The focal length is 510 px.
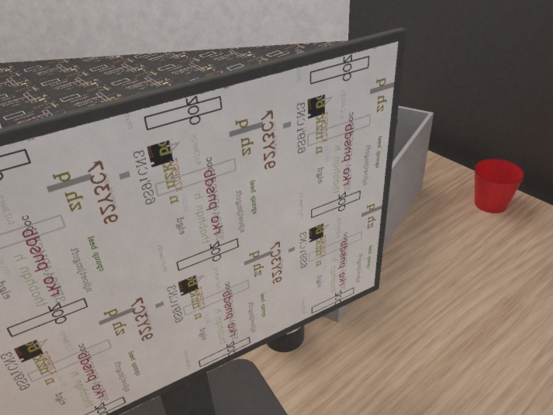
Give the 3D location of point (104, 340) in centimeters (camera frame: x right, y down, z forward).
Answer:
(-15.5, 12.0, 46.0)

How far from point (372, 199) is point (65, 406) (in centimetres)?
36.5

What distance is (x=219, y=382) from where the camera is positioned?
0.687 meters

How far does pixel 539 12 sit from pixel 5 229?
3.044 feet

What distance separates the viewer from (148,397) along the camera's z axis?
0.531 meters

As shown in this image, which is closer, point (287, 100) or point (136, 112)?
point (136, 112)

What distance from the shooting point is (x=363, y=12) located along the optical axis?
3.993 feet

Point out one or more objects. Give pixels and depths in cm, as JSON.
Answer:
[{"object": "cup", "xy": [493, 191], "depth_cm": 93.3}]

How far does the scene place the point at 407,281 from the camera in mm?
837

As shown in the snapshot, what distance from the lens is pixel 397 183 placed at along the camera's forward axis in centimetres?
85.4

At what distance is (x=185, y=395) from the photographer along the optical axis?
1.889 ft

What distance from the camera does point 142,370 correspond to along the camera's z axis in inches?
19.87

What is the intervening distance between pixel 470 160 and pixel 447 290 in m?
0.444

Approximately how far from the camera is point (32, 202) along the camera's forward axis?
362 millimetres

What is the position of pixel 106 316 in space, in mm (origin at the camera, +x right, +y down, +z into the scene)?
(-149, 95, 447)

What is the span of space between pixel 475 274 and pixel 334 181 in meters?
0.454

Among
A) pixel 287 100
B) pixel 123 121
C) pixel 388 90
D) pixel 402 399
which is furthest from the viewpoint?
pixel 402 399
